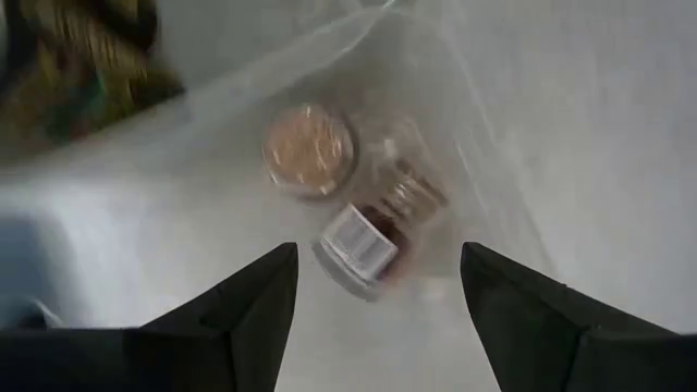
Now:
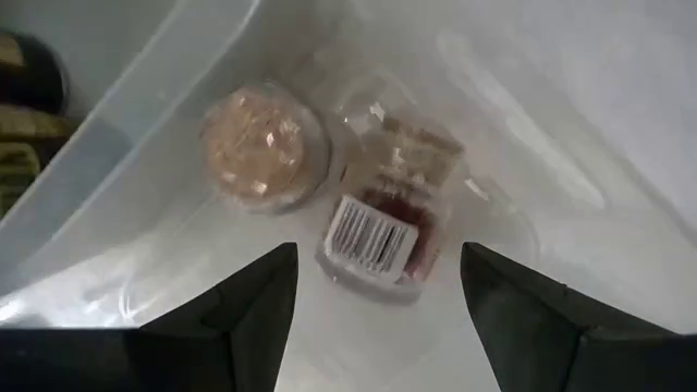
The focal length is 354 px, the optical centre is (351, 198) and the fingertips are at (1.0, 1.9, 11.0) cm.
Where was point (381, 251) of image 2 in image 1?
[364, 253]
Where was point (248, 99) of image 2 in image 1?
[313, 112]
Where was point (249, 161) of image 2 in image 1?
[297, 156]
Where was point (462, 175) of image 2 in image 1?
[441, 220]
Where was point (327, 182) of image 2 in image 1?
[342, 190]
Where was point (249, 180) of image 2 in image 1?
[293, 168]
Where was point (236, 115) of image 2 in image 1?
[300, 121]
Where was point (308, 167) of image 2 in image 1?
[338, 175]
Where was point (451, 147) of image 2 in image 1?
[440, 197]
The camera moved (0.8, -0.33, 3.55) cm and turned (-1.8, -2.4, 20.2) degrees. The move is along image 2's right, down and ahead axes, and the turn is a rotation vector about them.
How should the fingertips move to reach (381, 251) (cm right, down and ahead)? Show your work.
Match in image 1: (364, 253)
Lens distortion: small
With the camera's turn undone = (364, 253) rotated by (1.8, 2.4, -20.2) degrees = (395, 232)
Parallax in y = 232 - 251 = -19 px
Pixels from centre = 232 - 198 = 34 px
Depth = (focal length * move down - pixels from centre * move ahead) / parallax = (354 * (-0.33) - 34 * 3.55) / (-19) = (-116.82 - 120.7) / (-19) = -237.52 / (-19) = 12.5 cm
Right of the camera = (x - centre x) * depth / focal length = (381 - 351) * 12.5 / 354 = 1.1 cm
Down from the camera = (y - centre y) * depth / focal length = (251 - 198) * 12.5 / 354 = 1.9 cm
From the fingertips = (right, down, depth) - fingertips = (1.1, 1.9, 12.5) - (1.0, 1.9, 11.0) = (0.1, 0.0, 1.5) cm
Between the fingers? maybe
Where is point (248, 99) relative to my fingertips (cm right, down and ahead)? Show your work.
Match in image 1: (313, 112)
Lens distortion: small
With the camera's turn undone = (313, 112) rotated by (1.8, 2.4, -20.2) degrees = (298, 117)
Parallax in x = 298 - 248 = 50 px
Pixels from centre = 298 - 351 = -53 px
Depth = (focal length * move right - pixels from centre * move ahead) / parallax = (354 * 0.8 - (-53) * 3.55) / 50 = (283.2 - (-188.15)) / 50 = 471.35 / 50 = 9.4 cm
Right of the camera = (x - centre x) * depth / focal length = (248 - 351) * 9.4 / 354 = -2.7 cm
Down from the camera = (y - centre y) * depth / focal length = (99 - 198) * 9.4 / 354 = -2.6 cm
From the fingertips = (right, down, depth) - fingertips = (-2.7, -2.6, 9.4) - (1.0, 1.9, 11.0) = (-3.7, -4.5, -1.6) cm
Between the fingers? no
